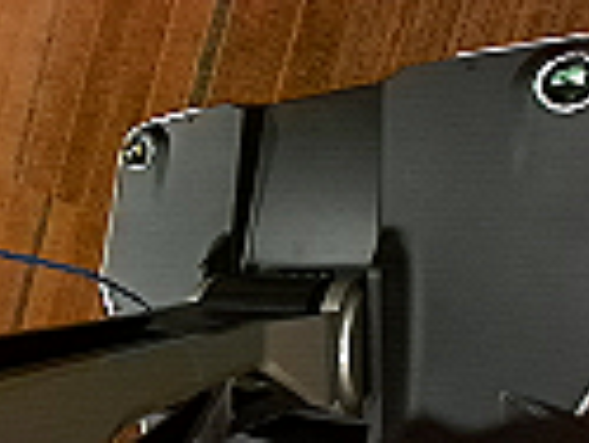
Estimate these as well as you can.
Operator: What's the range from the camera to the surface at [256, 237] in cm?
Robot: 54.8 cm
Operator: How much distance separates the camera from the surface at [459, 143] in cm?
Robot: 41.8 cm
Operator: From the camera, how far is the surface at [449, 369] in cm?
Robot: 39.2 cm
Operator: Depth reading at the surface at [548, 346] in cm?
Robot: 36.5 cm
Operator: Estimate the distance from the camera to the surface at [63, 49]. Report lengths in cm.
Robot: 114.7 cm
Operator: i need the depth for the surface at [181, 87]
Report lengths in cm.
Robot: 96.4 cm
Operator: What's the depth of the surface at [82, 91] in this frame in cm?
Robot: 110.2 cm
